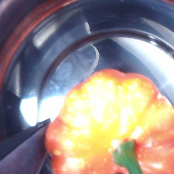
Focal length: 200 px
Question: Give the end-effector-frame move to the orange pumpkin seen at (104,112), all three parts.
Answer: left by 0.2 inches, up by 1.0 inches and back by 1.2 inches

